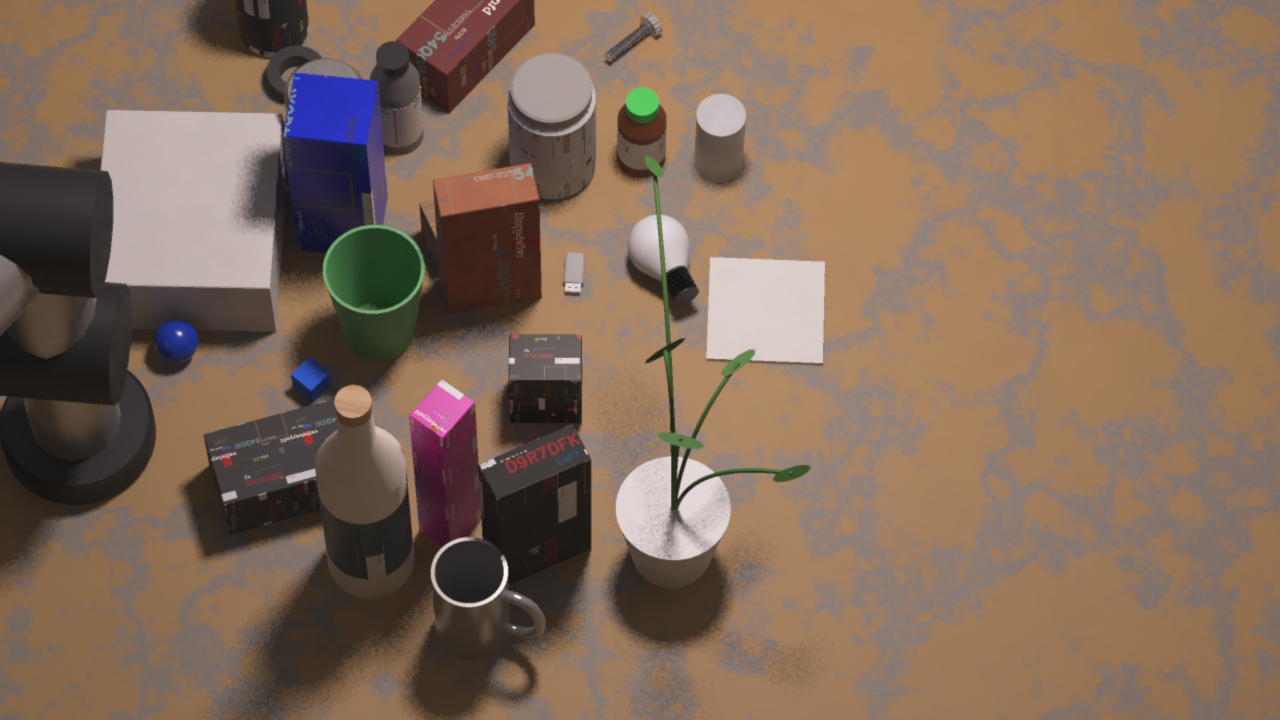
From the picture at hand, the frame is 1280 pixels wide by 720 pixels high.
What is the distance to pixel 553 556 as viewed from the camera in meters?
3.494

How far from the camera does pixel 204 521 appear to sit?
3.528m

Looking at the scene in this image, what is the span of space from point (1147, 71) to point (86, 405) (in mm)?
1053

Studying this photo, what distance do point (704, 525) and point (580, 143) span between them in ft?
1.305

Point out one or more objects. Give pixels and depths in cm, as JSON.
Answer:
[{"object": "bottle", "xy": [364, 501], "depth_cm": 332.8}, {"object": "ball", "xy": [176, 341], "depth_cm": 357.0}]

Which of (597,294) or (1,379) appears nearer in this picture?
(1,379)

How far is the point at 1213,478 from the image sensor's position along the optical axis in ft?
11.674

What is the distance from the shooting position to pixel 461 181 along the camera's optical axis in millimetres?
3488

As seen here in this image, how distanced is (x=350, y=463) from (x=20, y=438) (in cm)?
38.0

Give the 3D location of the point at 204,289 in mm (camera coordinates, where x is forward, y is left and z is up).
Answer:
(3550, 387, 63)

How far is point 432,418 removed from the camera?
332.8cm

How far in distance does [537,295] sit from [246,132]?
0.302 meters

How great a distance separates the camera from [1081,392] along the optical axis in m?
3.597

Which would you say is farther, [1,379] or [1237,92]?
[1237,92]

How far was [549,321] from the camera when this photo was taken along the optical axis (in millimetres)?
3626

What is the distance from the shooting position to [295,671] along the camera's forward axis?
3.461m

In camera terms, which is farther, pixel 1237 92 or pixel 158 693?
pixel 1237 92

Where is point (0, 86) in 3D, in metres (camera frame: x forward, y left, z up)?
(3.738, 0.598, 0.256)
